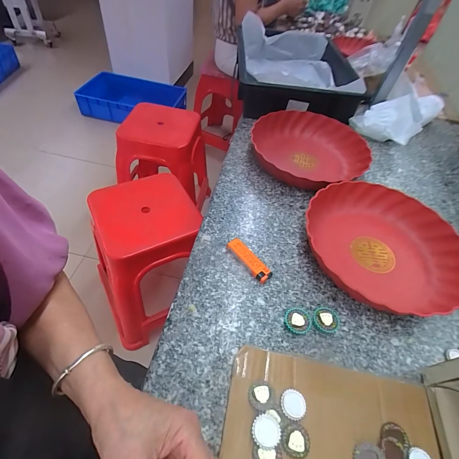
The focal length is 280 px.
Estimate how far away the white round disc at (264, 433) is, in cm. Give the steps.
Opposite edges: (266, 413), (266, 448)
True size ≈ 3.4 cm
Size in pixels = 448 - 413 = 35 px
Distance from the camera = focal length · true size / size in pixels = 280 · 3.4 / 35 = 27.2 cm
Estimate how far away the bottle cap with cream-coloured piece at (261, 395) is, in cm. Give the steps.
Opposite edges: (261, 382), (261, 411)
True size ≈ 3.1 cm
Size in pixels = 411 - 382 = 29 px
Distance from the camera = focal length · true size / size in pixels = 280 · 3.1 / 29 = 29.9 cm
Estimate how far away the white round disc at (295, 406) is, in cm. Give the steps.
Opposite edges: (293, 389), (293, 420)
True size ≈ 3.4 cm
Size in pixels = 420 - 389 = 31 px
Distance from the camera = focal length · true size / size in pixels = 280 · 3.4 / 31 = 30.7 cm
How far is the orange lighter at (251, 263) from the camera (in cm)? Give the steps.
Opposite edges: (230, 241), (268, 279)
True size ≈ 8.0 cm
Size in pixels = √((268 - 230)² + (279 - 241)²) = 54 px
Distance from the camera = focal length · true size / size in pixels = 280 · 8.0 / 54 = 41.5 cm
